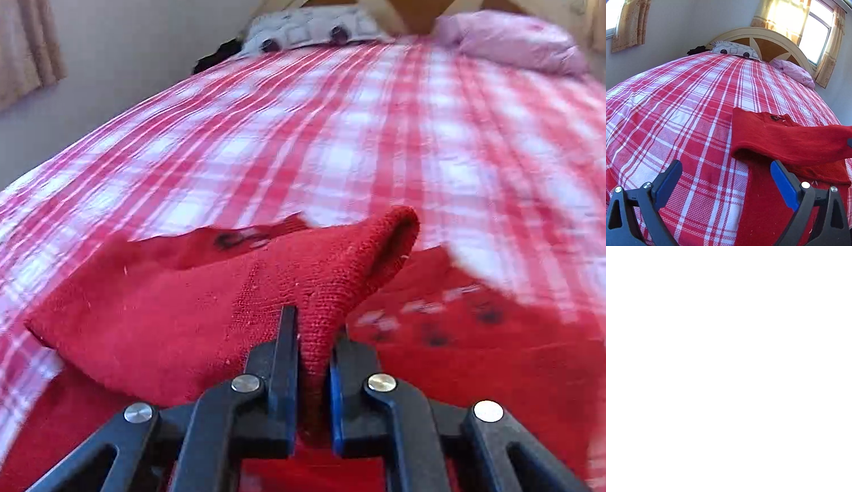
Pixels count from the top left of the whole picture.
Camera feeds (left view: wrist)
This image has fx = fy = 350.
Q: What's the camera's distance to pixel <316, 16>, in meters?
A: 1.141
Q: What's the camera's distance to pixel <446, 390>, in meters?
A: 0.195
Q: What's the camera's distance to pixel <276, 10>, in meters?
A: 1.517
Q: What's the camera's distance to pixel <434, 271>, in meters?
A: 0.280
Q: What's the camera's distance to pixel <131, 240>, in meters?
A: 0.367
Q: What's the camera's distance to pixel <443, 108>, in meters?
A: 0.596
